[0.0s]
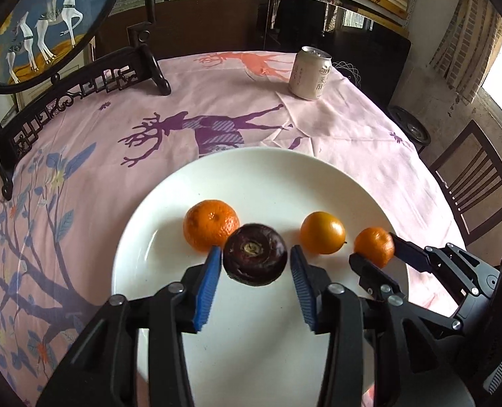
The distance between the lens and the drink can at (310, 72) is 27.6cm.
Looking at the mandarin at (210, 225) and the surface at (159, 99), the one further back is the surface at (159, 99).
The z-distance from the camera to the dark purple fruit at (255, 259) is 11.2cm.
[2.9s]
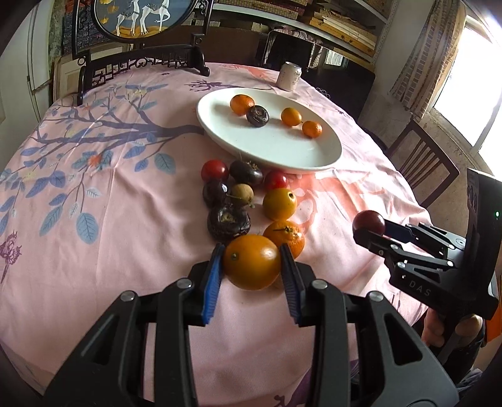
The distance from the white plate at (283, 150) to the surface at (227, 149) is 9.9cm.
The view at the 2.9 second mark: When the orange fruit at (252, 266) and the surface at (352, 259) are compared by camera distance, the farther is the surface at (352, 259).
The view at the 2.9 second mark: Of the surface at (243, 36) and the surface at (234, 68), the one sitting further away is the surface at (243, 36).
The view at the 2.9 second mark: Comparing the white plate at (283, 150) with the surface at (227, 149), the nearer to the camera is the surface at (227, 149).
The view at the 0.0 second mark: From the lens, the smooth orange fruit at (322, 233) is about 15.8cm away.
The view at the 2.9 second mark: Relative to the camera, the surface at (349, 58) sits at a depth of 105.2cm.
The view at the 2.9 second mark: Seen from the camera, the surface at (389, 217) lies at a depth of 26.9cm.
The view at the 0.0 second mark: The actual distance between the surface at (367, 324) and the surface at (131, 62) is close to 45.5cm.
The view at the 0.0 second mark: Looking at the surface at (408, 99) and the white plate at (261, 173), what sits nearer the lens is the white plate at (261, 173).
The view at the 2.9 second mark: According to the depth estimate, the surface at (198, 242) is 17.6cm from the camera.
